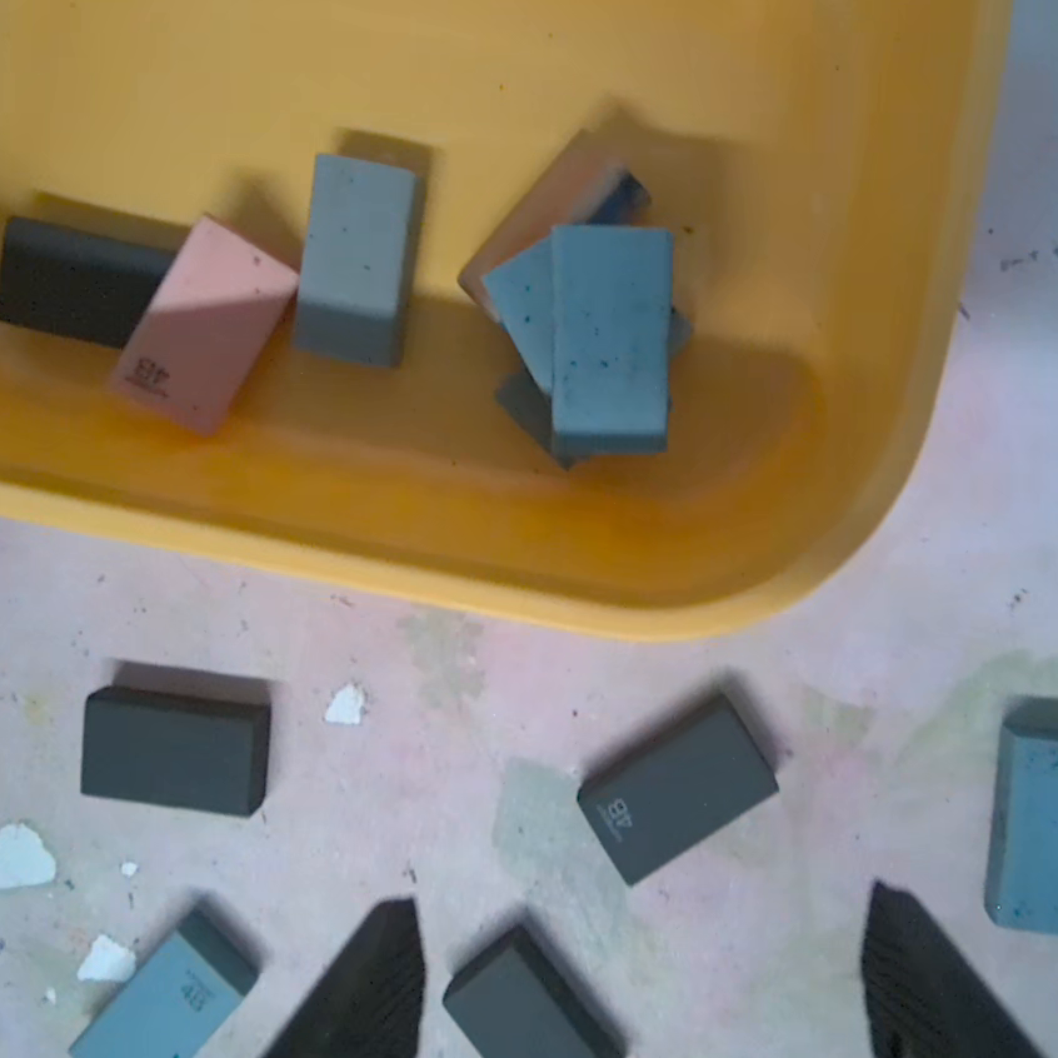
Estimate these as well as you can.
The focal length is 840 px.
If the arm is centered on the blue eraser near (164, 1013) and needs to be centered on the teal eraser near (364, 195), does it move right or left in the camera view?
right
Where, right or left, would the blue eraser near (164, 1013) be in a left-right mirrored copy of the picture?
right
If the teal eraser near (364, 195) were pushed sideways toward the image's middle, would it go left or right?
right
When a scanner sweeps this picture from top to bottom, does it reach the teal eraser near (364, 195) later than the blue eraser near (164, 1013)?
no
